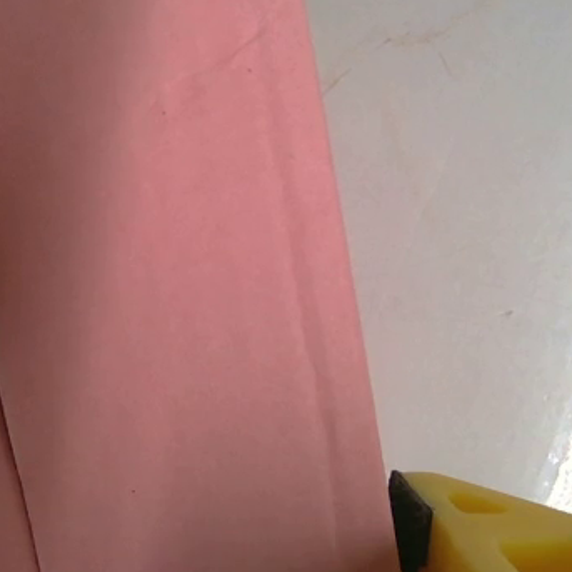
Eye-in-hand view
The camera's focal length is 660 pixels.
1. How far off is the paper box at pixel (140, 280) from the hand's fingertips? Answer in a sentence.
The paper box at pixel (140, 280) is located 45 mm from the end effector's fingertips.
